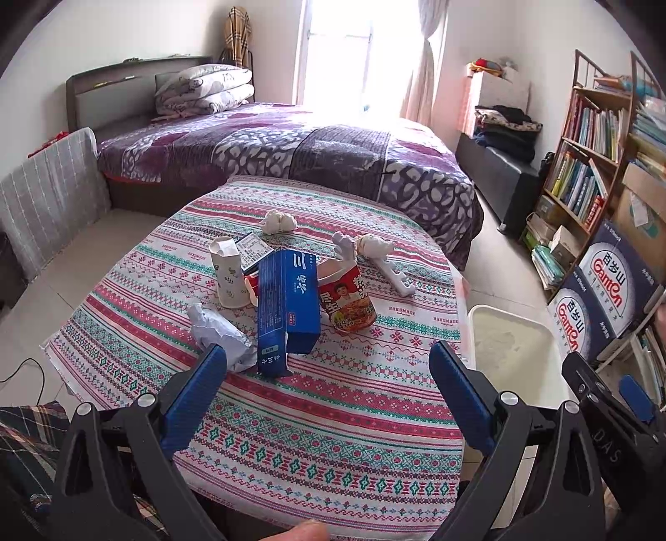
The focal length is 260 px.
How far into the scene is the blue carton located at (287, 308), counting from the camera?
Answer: I'd estimate 26.7 centimetres.
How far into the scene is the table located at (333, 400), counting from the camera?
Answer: I'd estimate 25.7 centimetres.
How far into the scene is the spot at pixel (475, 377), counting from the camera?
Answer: I'd estimate 7.9 centimetres.
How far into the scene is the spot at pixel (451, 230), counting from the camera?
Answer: I'd estimate 62.4 centimetres.
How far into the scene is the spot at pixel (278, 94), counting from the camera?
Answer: I'd estimate 224.9 centimetres.
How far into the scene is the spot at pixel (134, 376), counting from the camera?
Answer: I'd estimate 23.2 centimetres.
